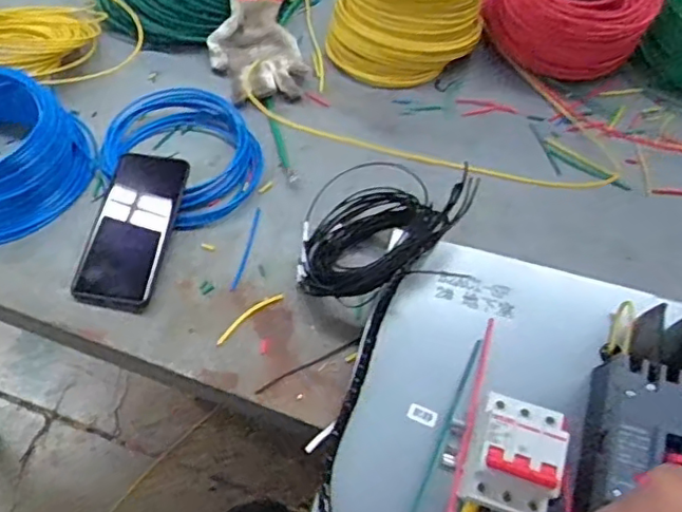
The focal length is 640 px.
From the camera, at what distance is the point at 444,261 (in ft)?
1.906

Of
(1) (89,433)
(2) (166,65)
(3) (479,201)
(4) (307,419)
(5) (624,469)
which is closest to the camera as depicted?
(5) (624,469)

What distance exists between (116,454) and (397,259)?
80.2 centimetres

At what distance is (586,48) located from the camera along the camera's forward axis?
2.553 ft

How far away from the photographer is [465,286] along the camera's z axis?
57.0 centimetres

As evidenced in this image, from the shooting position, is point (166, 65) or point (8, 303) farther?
point (166, 65)

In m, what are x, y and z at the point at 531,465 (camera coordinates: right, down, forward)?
(0.129, 0.142, 0.452)

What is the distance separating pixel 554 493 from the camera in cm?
44.9

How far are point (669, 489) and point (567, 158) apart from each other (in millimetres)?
513

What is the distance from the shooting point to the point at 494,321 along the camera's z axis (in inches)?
21.88

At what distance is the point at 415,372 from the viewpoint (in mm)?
541

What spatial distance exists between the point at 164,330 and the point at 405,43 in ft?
1.498

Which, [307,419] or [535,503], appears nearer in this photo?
[535,503]

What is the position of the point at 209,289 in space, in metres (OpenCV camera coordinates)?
(-0.124, 0.032, 0.597)

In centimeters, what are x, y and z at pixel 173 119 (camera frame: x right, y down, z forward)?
(-19.0, -15.5, 71.8)

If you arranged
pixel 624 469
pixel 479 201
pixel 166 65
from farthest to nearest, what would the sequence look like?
pixel 166 65
pixel 479 201
pixel 624 469

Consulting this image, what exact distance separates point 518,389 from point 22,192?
1.697ft

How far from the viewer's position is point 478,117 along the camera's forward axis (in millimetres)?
777

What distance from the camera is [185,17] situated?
79.2cm

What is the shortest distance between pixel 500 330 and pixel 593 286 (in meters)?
0.092

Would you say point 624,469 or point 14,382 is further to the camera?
point 14,382

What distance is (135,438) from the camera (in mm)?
1118

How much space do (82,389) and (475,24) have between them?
0.906m
